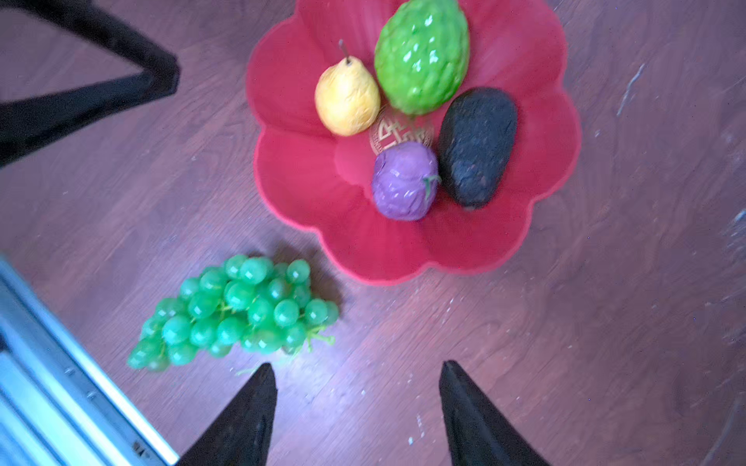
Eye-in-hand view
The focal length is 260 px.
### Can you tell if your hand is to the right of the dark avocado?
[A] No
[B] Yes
[A] No

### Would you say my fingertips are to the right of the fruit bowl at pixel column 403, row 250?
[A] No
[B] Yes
[A] No

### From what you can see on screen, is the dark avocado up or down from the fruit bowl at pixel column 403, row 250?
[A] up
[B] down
[A] up

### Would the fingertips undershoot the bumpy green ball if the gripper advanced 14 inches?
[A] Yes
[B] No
[B] No

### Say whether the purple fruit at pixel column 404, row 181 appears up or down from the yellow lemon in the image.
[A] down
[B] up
[A] down

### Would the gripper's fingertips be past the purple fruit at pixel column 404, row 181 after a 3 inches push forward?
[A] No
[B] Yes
[A] No

